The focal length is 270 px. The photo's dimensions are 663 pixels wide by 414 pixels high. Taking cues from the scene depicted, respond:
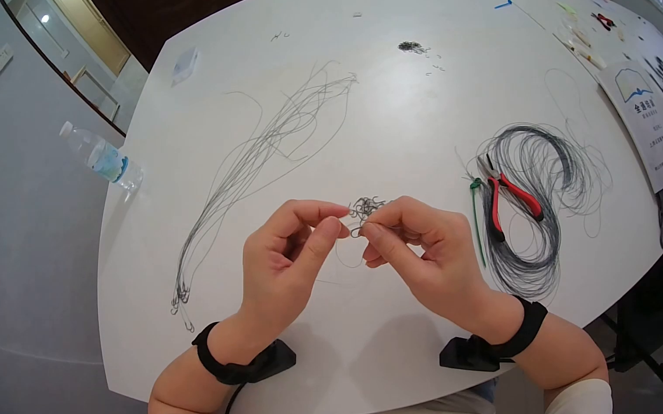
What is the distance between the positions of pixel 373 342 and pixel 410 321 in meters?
0.048

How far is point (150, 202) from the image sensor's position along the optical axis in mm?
415

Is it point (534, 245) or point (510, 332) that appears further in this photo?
point (534, 245)

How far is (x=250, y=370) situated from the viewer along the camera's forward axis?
0.229m

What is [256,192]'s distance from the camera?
376 mm

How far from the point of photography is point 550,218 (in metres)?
0.271

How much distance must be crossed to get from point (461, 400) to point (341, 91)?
53.8 centimetres

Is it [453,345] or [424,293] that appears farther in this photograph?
[453,345]

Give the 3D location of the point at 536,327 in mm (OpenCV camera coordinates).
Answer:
(184, 109, 169)

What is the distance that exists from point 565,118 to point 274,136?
1.669 ft

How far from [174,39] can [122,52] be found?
2467 mm

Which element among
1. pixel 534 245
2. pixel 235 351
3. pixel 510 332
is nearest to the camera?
pixel 510 332

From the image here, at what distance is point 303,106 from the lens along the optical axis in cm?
42.0

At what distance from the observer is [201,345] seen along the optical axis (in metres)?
0.215

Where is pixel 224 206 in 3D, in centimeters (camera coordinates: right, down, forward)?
(-16.1, 0.0, 37.9)

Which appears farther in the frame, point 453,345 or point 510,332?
point 453,345

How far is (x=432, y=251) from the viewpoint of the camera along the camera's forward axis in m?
0.187

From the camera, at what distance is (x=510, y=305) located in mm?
175

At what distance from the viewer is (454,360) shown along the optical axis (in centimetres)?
21.1

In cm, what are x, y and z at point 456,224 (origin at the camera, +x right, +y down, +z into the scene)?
(9.0, 1.3, 17.9)

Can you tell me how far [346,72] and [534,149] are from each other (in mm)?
336

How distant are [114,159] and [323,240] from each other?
0.436 meters

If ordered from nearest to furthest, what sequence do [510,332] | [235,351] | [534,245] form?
[510,332] → [235,351] → [534,245]
